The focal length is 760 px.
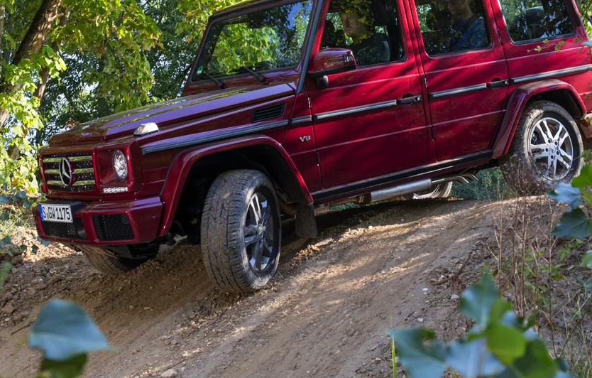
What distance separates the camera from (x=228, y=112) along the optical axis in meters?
4.86

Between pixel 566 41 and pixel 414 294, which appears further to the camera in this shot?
pixel 566 41

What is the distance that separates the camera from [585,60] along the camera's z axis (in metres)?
6.56

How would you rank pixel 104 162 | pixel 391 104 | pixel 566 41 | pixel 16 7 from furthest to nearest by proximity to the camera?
pixel 16 7 > pixel 566 41 > pixel 391 104 > pixel 104 162

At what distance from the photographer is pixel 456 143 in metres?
5.86

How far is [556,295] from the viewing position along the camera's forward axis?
3.85 metres

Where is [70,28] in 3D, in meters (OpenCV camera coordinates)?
(-2.74, -1.95, 9.25)

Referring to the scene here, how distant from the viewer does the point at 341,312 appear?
4534 mm

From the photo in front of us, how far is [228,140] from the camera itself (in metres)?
4.80

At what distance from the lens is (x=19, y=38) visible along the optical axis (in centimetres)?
995

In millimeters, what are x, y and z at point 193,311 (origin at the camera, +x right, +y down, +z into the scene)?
(-677, 807, 5126)

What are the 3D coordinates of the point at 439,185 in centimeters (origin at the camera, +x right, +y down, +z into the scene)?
(145, -3, 772)

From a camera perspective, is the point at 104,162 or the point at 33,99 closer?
the point at 104,162

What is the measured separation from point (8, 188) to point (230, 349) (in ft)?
15.4

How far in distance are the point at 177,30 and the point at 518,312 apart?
657 cm

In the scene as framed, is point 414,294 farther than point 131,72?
No

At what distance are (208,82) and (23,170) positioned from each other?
3385 mm

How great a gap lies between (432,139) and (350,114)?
2.58 ft

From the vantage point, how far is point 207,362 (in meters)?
4.40

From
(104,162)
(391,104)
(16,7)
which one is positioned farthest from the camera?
(16,7)

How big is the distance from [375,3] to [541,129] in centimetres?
184

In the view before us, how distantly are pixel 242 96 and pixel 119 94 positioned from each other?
17.8 ft

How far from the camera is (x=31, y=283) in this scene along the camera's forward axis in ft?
21.4
